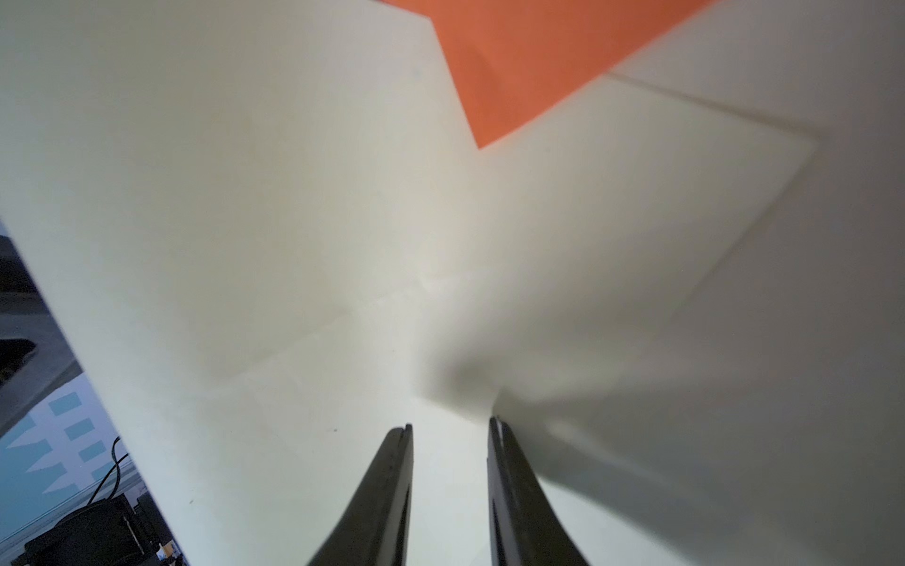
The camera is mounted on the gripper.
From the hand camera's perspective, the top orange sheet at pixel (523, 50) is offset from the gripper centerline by 10 cm up.
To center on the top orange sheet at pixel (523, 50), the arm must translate right.
